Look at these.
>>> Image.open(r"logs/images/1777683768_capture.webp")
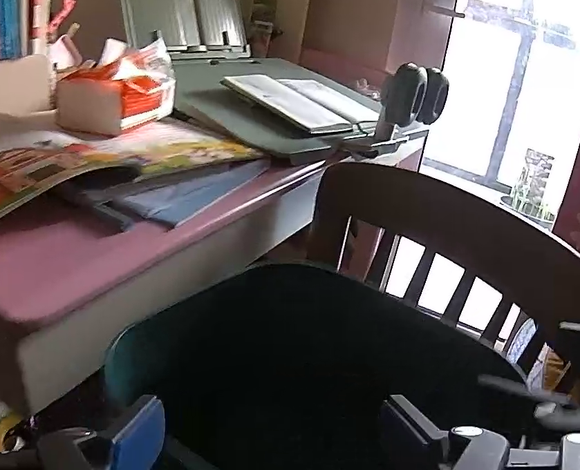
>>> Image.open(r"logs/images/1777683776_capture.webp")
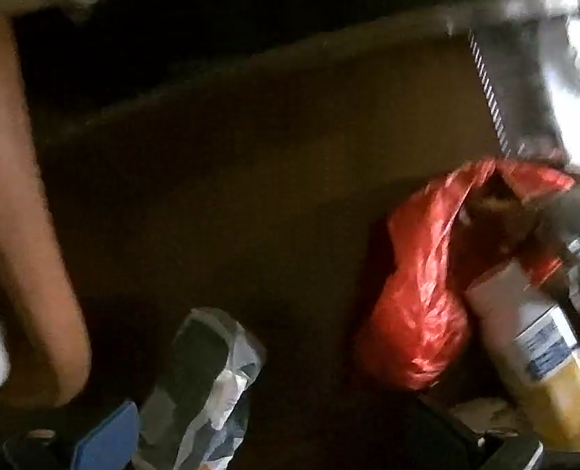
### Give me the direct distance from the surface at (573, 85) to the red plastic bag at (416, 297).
Roughly 223 millimeters.

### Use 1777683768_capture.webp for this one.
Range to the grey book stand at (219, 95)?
706 millimeters, roughly.

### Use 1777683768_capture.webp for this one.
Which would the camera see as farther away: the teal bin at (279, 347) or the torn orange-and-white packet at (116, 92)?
The torn orange-and-white packet is the more distant one.

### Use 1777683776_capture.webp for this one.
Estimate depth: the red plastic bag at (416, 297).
Looks like 249 millimeters.

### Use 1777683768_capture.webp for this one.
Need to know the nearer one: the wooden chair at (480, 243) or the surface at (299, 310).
The closer one is the surface at (299, 310).

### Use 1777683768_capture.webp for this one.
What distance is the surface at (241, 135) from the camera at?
It's 596 millimeters away.

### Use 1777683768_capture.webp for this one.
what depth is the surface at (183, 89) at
Its depth is about 705 millimeters.

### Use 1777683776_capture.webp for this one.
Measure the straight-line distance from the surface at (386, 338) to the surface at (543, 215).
Roughly 126 millimeters in a straight line.

